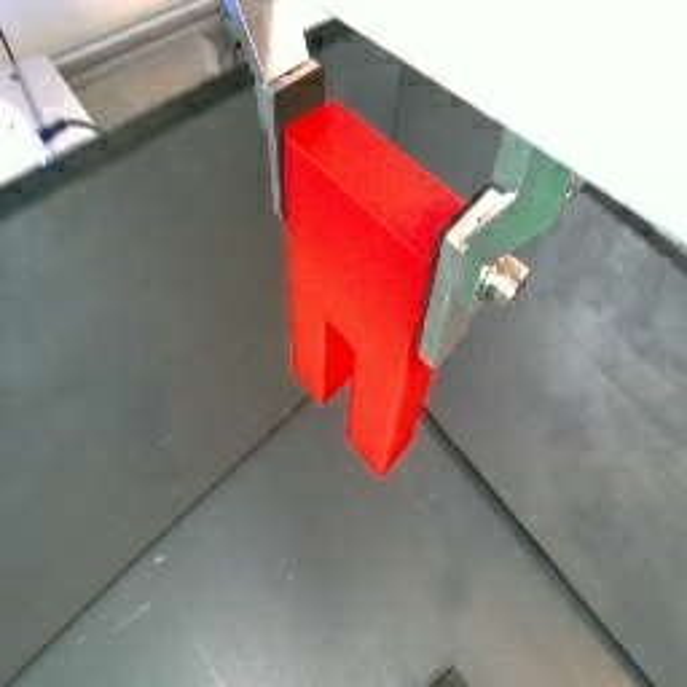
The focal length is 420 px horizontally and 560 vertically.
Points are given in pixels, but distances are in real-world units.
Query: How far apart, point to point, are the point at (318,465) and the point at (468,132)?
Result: 274 mm
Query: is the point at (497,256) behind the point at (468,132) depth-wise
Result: Nope
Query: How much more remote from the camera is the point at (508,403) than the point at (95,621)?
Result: 51 mm
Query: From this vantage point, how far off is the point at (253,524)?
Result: 365 mm
